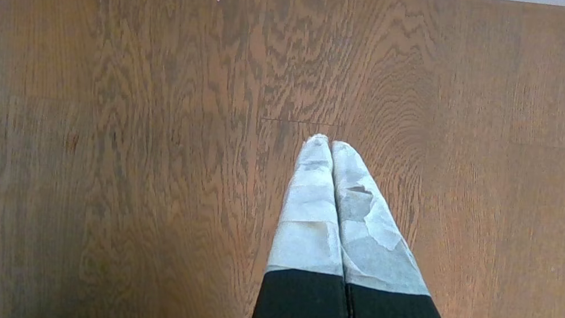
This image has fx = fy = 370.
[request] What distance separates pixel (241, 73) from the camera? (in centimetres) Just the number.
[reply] 58.3
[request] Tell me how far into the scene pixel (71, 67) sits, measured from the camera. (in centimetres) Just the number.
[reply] 58.4
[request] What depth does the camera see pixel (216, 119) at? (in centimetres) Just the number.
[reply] 58.4
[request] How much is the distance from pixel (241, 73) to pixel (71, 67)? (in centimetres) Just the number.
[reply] 26.8
